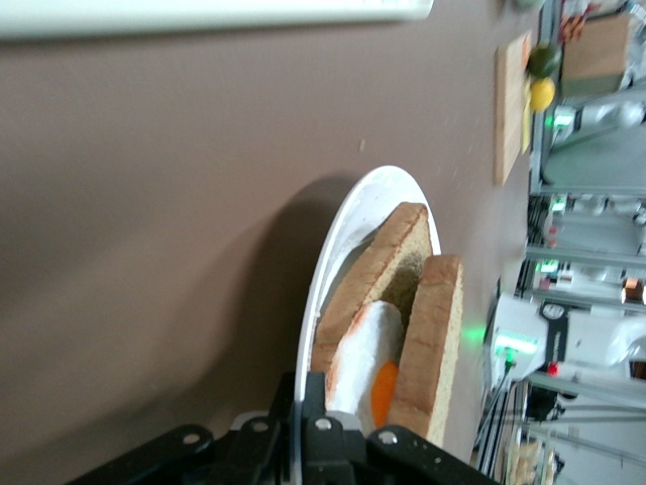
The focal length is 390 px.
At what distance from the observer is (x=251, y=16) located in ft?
0.53

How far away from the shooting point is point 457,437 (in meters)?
0.66

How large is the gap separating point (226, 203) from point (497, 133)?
65.6 centimetres

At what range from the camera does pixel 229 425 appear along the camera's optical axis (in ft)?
0.58

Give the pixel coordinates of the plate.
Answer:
(337,243)

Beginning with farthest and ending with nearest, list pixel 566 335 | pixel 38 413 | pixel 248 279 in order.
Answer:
1. pixel 566 335
2. pixel 248 279
3. pixel 38 413

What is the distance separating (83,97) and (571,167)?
261.2 cm

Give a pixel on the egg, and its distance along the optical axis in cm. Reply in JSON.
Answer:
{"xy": [364, 349], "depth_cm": 17.8}

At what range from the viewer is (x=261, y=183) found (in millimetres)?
180

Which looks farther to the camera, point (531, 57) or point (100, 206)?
point (531, 57)

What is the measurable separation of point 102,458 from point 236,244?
0.292ft

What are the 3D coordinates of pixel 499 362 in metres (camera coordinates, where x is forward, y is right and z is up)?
(0.829, 0.369, -0.245)

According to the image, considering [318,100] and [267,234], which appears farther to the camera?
[318,100]

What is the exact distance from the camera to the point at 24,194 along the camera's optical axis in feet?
0.33

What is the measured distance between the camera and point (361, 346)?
177mm

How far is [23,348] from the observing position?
104mm

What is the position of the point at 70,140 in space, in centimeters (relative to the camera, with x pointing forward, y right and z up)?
(10.9, -7.2, 3.0)

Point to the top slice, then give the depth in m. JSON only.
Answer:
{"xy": [431, 343], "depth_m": 0.172}

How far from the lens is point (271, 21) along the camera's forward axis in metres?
0.17

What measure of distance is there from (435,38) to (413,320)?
30.7 centimetres
